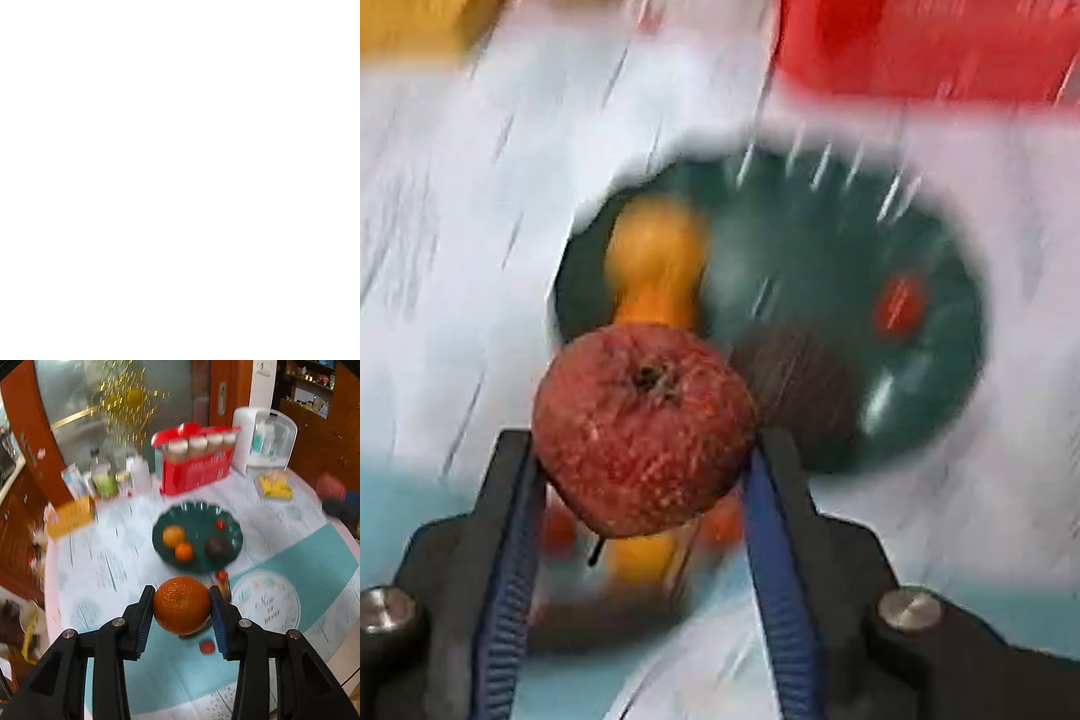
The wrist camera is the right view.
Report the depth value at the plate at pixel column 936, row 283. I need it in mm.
442 millimetres
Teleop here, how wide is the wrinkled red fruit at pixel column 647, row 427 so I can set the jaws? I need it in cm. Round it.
3 centimetres
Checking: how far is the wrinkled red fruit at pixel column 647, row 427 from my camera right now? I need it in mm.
104 millimetres
